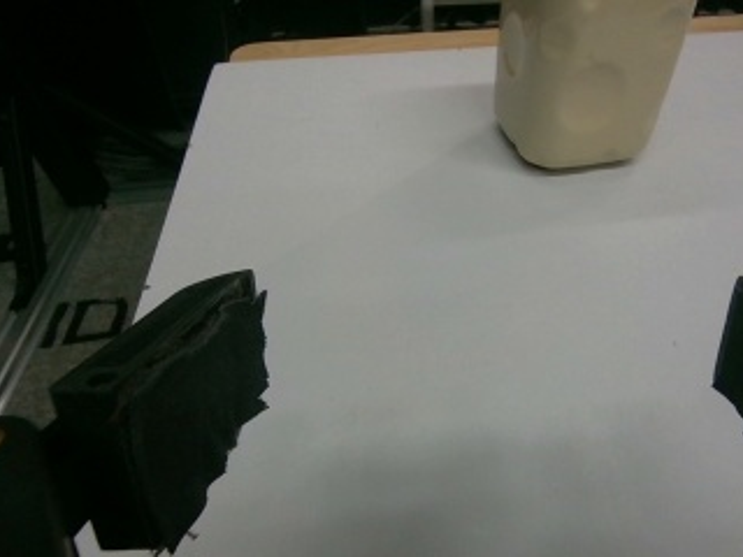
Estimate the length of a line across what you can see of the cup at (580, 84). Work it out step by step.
Physical span ≈ 9.4 cm
Edge pixels: (495, 84), (667, 84)
Span in pixels = 667 - 495 = 172 px
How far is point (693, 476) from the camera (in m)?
0.167
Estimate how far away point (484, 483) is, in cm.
16.5
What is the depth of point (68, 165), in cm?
113.8
